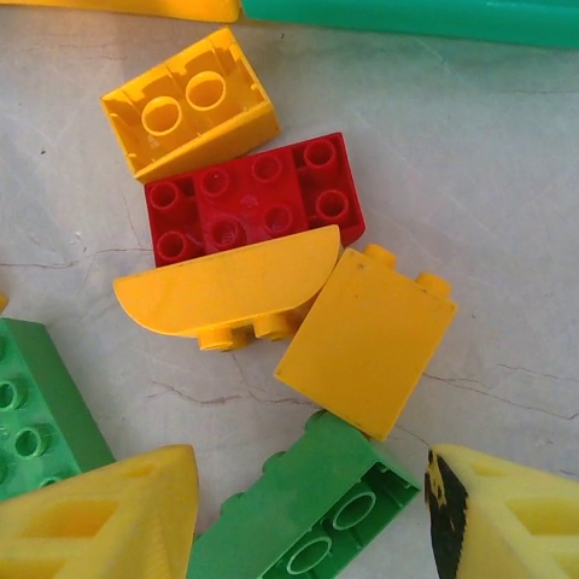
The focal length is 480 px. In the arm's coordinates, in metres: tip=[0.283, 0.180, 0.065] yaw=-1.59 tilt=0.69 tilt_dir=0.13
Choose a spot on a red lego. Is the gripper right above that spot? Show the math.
Red lego: at (288, 189)
Where the gripper would land: (321, 457)
Offset right in the image ≈ -0.009 m
Offset up in the image ≈ 0.074 m
Image right, in the arm's axes = (cos(yaw), sin(yaw)) = (cos(-1.59), sin(-1.59)) = (-0.019, -1.000)
Image up, in the arm's axes = (-sin(yaw), cos(yaw)) = (1.000, -0.019)
Move = offset right × image right + offset up × image up = -0.009 × (-0.019, -1.000) + 0.074 × (1.000, -0.019) = (0.074, 0.008) m
New position = tip + move = (0.283, 0.180) + (0.074, 0.008) = (0.357, 0.188) m
Length of the move = √(0.074² + 0.008²) = 0.074 m
Lined up (within 0.02 m)? 0.074 ≥ 0.02, so no
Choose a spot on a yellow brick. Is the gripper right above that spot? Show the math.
Yellow brick: at (361, 350)
Where the gripper would land: (321, 457)
Offset right in the image ≈ 0.011 m
Offset up in the image ≈ 0.025 m
Image right, in the arm's axes = (cos(yaw), sin(yaw)) = (cos(-1.59), sin(-1.59)) = (-0.019, -1.000)
Image up, in the arm's axes = (-sin(yaw), cos(yaw)) = (1.000, -0.019)
Move = offset right × image right + offset up × image up = 0.011 × (-0.019, -1.000) + 0.025 × (1.000, -0.019) = (0.025, -0.011) m
New position = tip + move = (0.283, 0.180) + (0.025, -0.011) = (0.308, 0.169) m
Length of the move = √(0.025² + (-0.011)²) = 0.027 m
Lined up (within 0.02 m)? 0.027 ≥ 0.02, so no
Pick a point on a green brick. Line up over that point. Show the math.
Green brick: at (23, 431)
Where the gripper would land: (321, 457)
Offset right in the image ≈ -0.087 m
Offset up in the image ≈ 0.005 m
Image right, in the arm's axes = (cos(yaw), sin(yaw)) = (cos(-1.59), sin(-1.59)) = (-0.019, -1.000)
Image up, in the arm's axes = (-sin(yaw), cos(yaw)) = (1.000, -0.019)
Move = offset right × image right + offset up × image up = -0.087 × (-0.019, -1.000) + 0.005 × (1.000, -0.019) = (0.007, 0.087) m
New position = tip + move = (0.283, 0.180) + (0.007, 0.087) = (0.290, 0.267) m
Length of the move = √(0.007² + 0.087²) = 0.087 m
Lined up before the move (within 0.02 m)? 0.087 ≥ 0.02, so no
